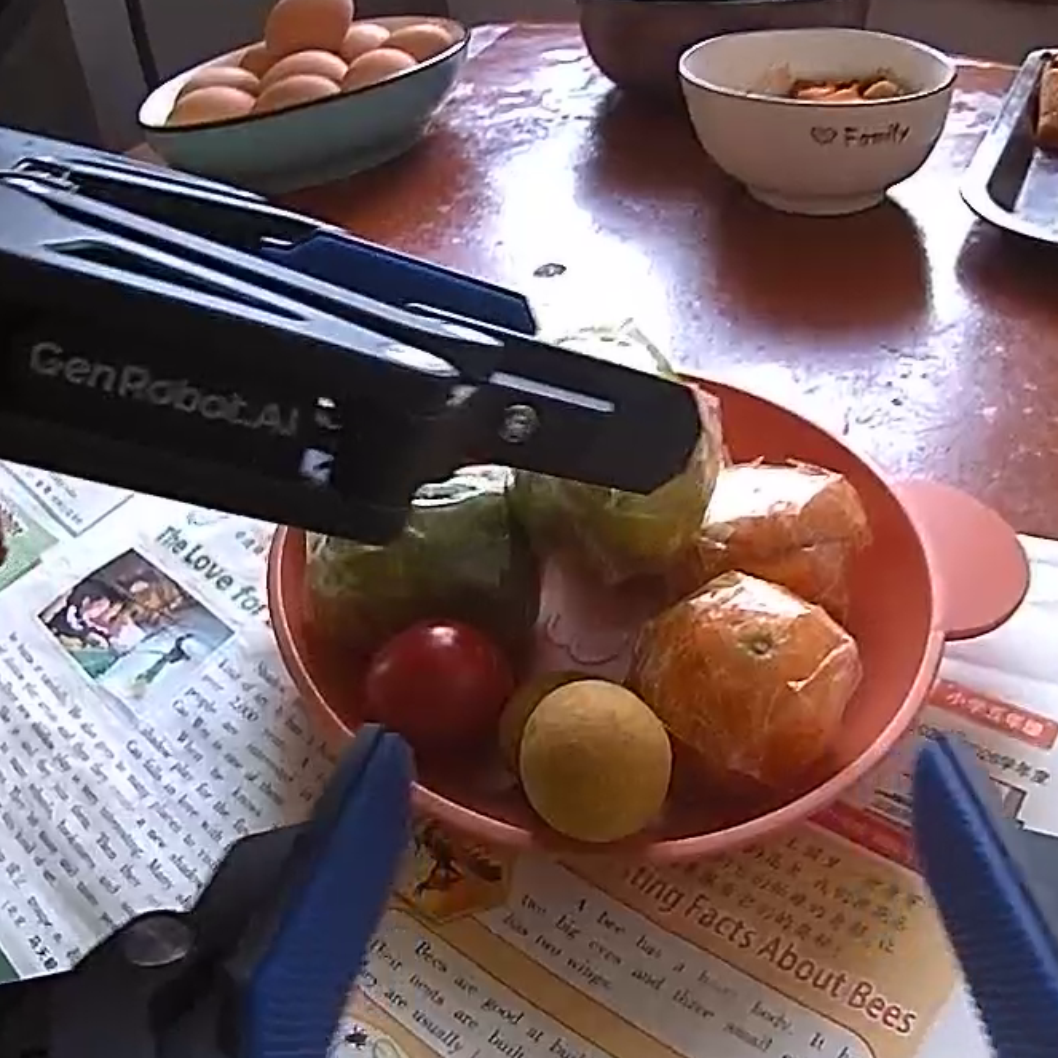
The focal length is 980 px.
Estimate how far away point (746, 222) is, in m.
0.389
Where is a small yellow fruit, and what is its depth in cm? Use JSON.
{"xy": [596, 758], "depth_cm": 15.6}
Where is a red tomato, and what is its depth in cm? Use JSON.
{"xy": [441, 683], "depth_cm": 18.2}
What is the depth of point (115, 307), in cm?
7.9
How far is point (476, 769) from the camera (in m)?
0.185
